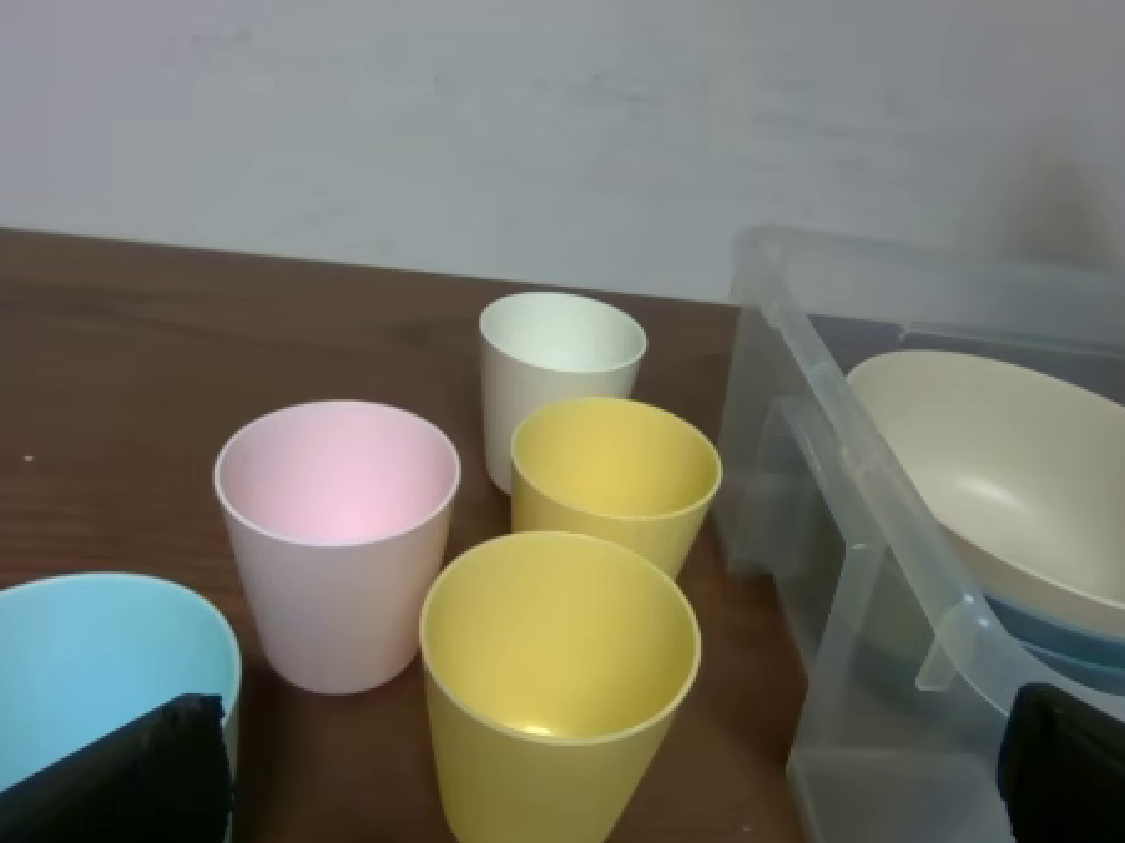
<question>quick depth q: does the container at <919, 667> need to go farther from the cam or closer to the cam to get to the pink cup at <335, 472>? Return JSON.</question>
<answer>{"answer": "farther"}</answer>
<question>The white cup at <562, 342> remains still. In the picture, must the blue cup at <63, 654> travel down or up to get to it? Return JSON.</question>
<answer>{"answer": "up"}</answer>
<question>which direction in depth does the white cup at <562, 342> travel to get to the blue cup at <63, 654>: farther from the camera or closer to it? Return JSON.</question>
<answer>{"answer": "closer"}</answer>
<question>Would a person carrying the blue cup at <63, 654> over to the white cup at <562, 342> have to move it toward the right or the left side of the photo? Return JSON.</question>
<answer>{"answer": "right"}</answer>
